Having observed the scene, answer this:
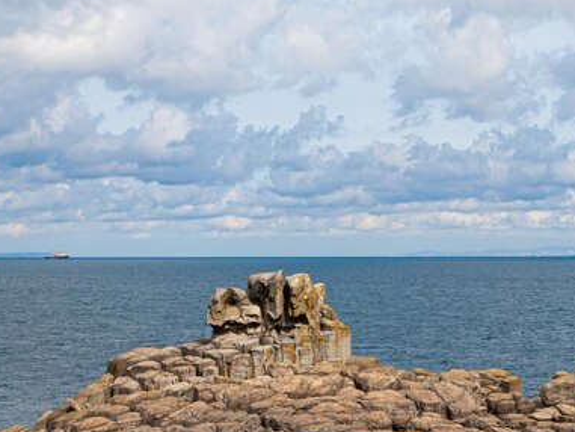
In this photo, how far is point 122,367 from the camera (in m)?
47.8

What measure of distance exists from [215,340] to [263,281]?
5283 mm

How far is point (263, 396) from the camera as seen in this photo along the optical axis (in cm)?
3861

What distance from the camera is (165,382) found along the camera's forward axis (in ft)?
141

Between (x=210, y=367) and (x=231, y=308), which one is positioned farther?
(x=231, y=308)

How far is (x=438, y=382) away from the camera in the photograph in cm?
4099

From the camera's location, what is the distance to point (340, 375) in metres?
42.7

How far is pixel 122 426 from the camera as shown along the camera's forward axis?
37031 millimetres

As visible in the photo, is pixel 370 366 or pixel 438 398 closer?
pixel 438 398

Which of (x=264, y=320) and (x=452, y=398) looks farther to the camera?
(x=264, y=320)

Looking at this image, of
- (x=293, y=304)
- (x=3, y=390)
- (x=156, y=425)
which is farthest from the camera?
(x=3, y=390)

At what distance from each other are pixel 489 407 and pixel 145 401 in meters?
16.6

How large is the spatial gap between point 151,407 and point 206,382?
478 centimetres

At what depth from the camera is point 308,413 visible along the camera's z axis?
3613 cm

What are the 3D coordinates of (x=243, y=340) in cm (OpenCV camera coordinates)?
(-268, 764, 5151)

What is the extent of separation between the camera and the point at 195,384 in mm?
42226

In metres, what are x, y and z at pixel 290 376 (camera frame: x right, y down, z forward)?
(0.15, 8.11, 42.24)

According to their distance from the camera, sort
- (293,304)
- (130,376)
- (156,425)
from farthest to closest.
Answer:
(293,304)
(130,376)
(156,425)

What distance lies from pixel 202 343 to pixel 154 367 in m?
7.10

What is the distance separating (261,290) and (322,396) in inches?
662

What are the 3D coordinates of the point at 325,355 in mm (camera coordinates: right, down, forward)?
(2482, 9214, 55245)

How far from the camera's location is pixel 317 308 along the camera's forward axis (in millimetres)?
56053

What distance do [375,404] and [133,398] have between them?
11.9 m
